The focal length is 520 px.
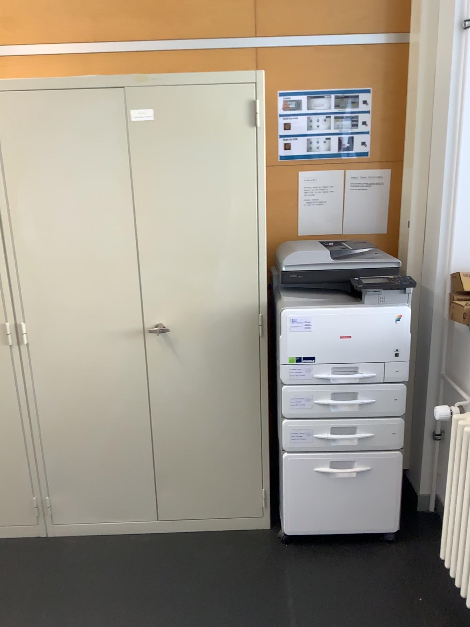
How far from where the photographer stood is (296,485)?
212cm

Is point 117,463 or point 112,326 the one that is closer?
point 112,326

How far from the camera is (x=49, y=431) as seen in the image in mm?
2207

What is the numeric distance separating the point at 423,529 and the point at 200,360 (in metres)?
1.27

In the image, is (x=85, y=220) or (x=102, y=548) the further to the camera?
(x=102, y=548)

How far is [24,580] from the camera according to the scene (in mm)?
2070

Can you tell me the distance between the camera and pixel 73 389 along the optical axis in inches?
84.9

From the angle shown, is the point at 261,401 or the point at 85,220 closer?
the point at 85,220

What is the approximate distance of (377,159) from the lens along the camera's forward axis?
242 cm

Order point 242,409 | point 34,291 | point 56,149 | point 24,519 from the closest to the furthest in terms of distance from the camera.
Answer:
1. point 56,149
2. point 34,291
3. point 242,409
4. point 24,519

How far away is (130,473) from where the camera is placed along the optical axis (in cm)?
226

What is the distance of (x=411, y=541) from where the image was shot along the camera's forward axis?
2248 mm

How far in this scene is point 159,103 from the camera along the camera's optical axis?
6.14 feet

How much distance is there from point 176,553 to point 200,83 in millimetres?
1877

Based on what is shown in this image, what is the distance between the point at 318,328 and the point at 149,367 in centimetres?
70

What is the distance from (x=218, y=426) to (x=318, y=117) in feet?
4.74

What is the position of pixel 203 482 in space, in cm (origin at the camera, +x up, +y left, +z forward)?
(-77, 13, 227)

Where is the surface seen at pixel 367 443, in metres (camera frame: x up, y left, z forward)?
(-0.55, -0.54, 2.10)

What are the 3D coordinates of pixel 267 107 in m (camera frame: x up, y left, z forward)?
(0.90, -0.15, 2.36)

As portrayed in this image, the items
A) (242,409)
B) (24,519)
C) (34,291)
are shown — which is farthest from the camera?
(24,519)

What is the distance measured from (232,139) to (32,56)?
42.7 inches

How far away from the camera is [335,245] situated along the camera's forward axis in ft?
7.41

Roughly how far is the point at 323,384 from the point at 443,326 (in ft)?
1.97
